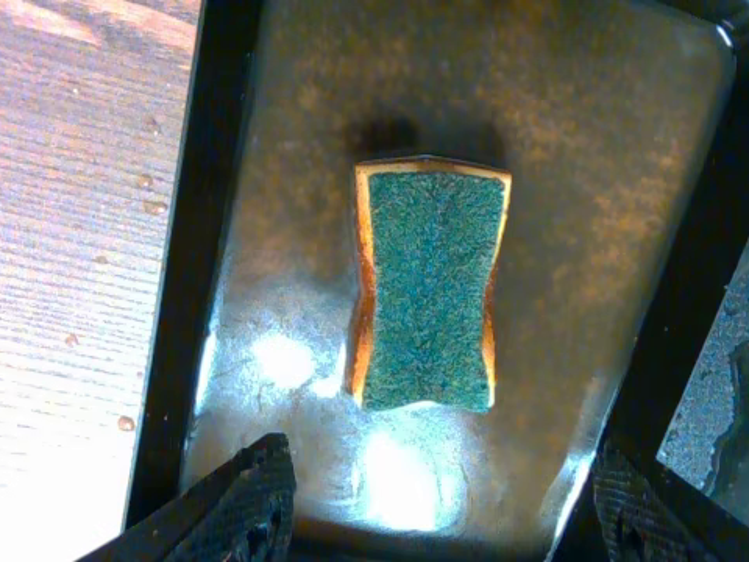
Q1. With pixel x increasing to the right, is the image centre's x minus the small rectangular tray near <631, 100>'s x-coordinate positive or negative?
A1. negative

Q2. From the camera's own point of view, is the small rectangular tray near <631, 100> toward its right or left?
A2. right

